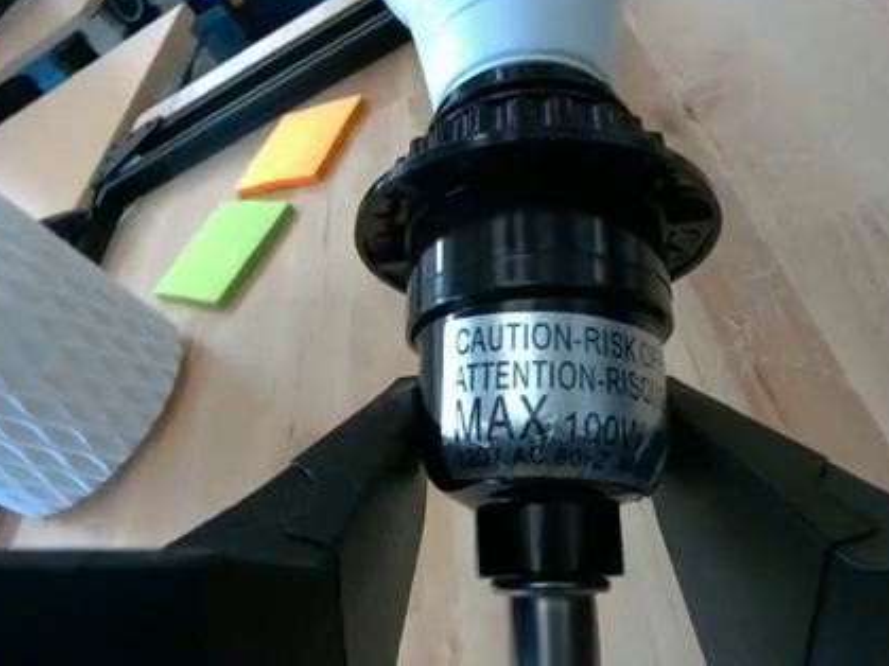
A robot computes the horizontal offset from the white lattice cup to the green note in image pixels, with x increasing rightward. Is that offset negative or positive?
Answer:
positive
If the green note is struck on the side facing toward the white lattice cup, which way does it get knocked from the camera's view, right or left?
Answer:
right
If the photo were flipped upside down, which of the white lattice cup or the green note would end up nearer the bottom edge?
Answer:
the green note
